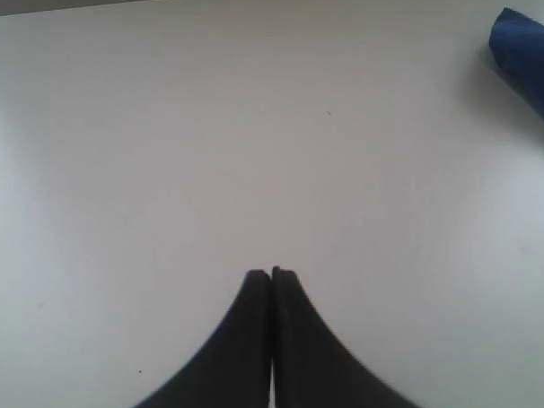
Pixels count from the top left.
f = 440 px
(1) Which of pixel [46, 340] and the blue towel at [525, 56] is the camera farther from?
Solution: The blue towel at [525, 56]
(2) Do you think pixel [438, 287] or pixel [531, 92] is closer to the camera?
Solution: Pixel [438, 287]
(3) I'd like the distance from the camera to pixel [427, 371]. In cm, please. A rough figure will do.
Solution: 24 cm
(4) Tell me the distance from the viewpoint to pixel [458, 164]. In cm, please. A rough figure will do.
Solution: 36 cm
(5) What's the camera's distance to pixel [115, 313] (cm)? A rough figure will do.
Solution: 27 cm
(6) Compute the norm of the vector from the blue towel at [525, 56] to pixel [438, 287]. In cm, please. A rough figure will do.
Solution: 26 cm
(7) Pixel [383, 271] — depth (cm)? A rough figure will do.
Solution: 29 cm
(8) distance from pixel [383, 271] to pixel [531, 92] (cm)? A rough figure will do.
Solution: 24 cm
